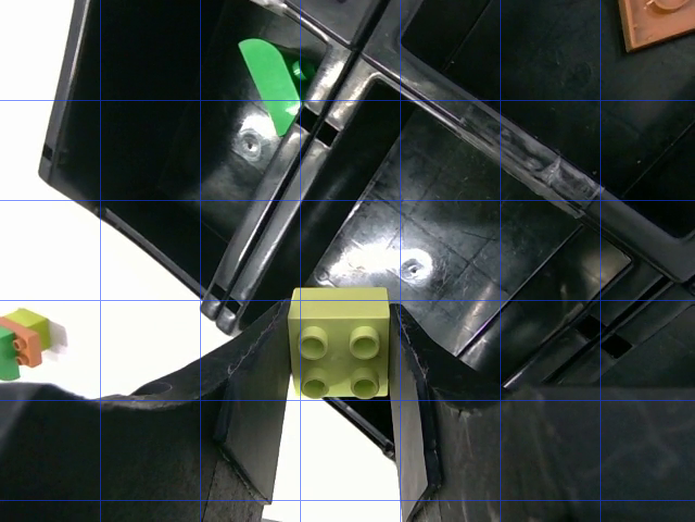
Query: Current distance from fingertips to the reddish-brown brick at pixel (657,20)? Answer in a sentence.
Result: It measures 159 mm.
